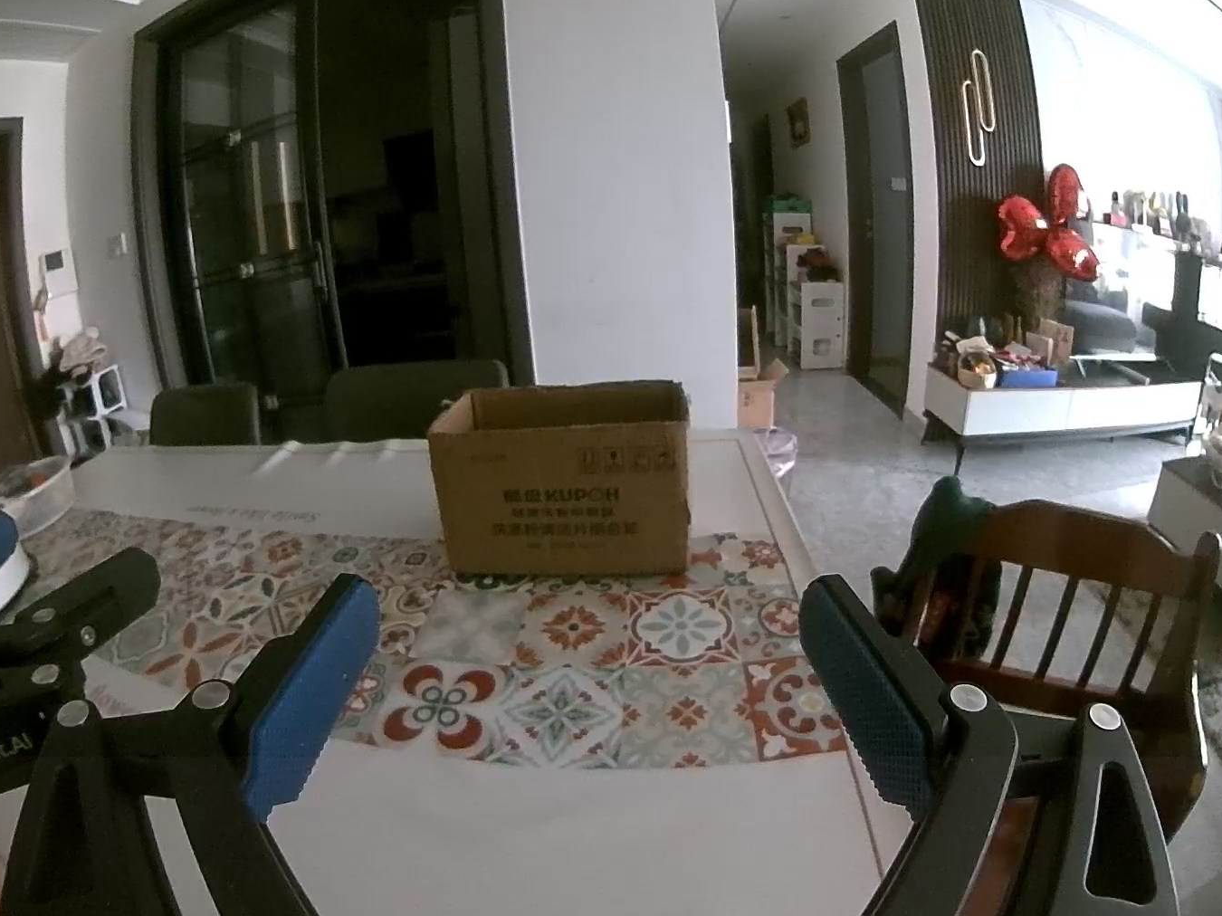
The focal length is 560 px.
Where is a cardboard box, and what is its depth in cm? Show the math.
Pixel: (548, 478)
Edges: (435, 486), (686, 476)
Apparent span = √((686 − 435)² + (486 − 476)²) = 251 px
Actual span ≈ 22.5 cm
Distance = focal length × actual span ÷ apparent span = 560 × 22.5 ÷ 251 = 50.2 cm
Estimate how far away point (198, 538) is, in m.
0.608
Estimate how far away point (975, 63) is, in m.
1.658
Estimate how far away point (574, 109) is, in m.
1.360
